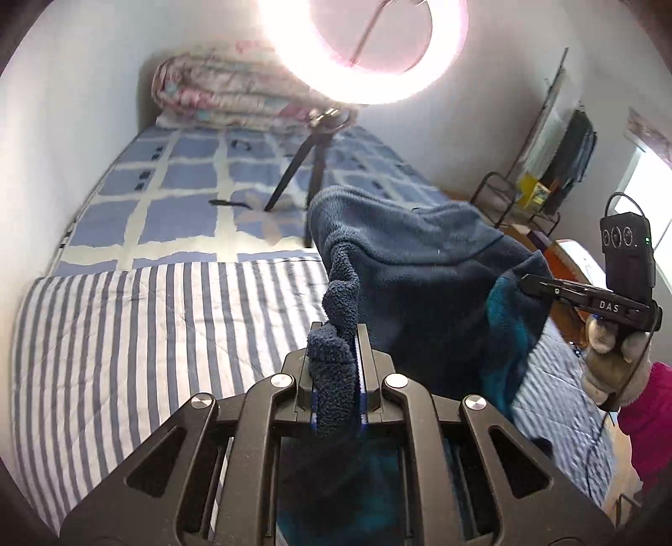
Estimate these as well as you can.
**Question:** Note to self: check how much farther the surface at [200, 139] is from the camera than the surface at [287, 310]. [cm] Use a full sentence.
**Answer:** Subtracting the depth of the surface at [287, 310] from that of the surface at [200, 139] gives 32 cm.

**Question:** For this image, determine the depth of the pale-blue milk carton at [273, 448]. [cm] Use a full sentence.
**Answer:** This photo doesn't show any pale-blue milk carton.

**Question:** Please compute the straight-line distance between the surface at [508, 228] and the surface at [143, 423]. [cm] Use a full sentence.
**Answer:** The distance separating the surface at [508, 228] and the surface at [143, 423] is roughly 222 cm.

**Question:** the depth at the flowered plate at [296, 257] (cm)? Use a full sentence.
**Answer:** I can't spot any flowered plate.

